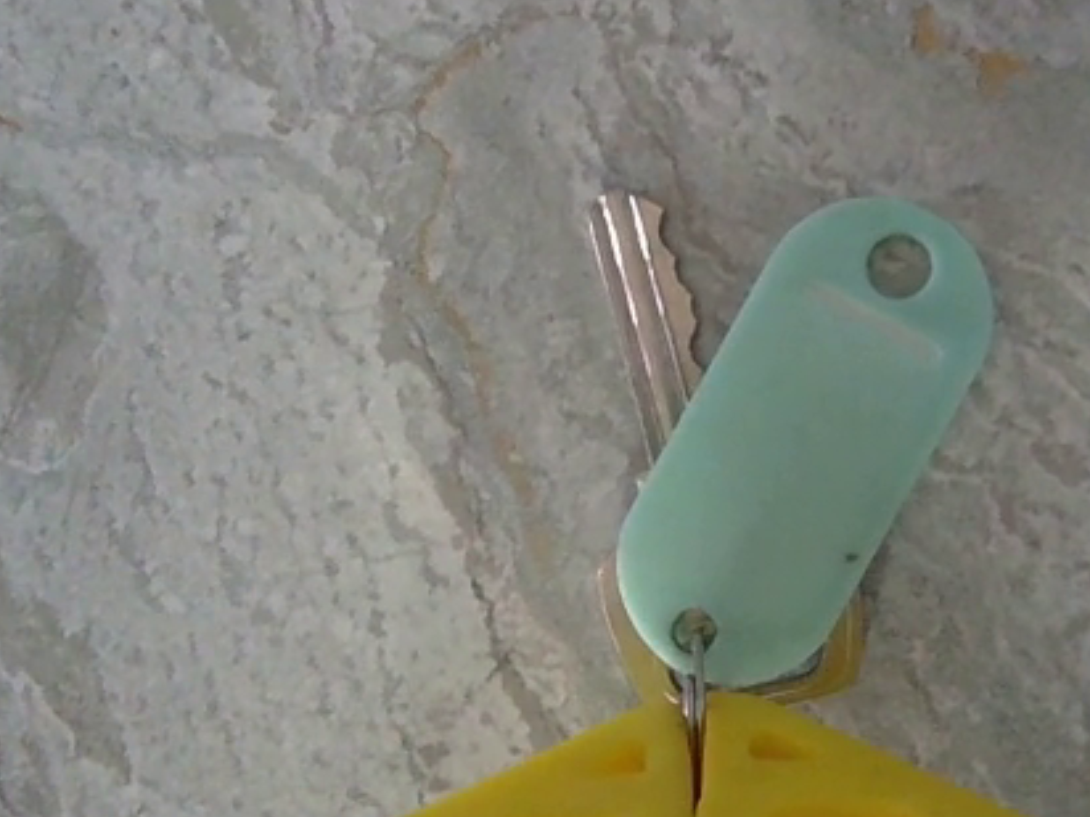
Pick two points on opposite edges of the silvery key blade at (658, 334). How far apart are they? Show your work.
True size ≈ 2.3 cm
Endpoints: (621, 192), (679, 412)
Size in the image = √((679 - 621)² + (412 - 192)²) = 228 px
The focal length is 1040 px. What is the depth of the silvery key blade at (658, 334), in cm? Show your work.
Depth = focal length × true size / size in the image = 1040 × 2.3 / 228 = 10.5 cm
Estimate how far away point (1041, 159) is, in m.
0.097
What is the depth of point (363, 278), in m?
0.109
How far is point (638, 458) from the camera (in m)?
0.104
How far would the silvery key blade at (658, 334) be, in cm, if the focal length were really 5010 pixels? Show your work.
Depth = focal length × true size / size in the image = 5010 × 2.3 / 228 = 50.5 cm
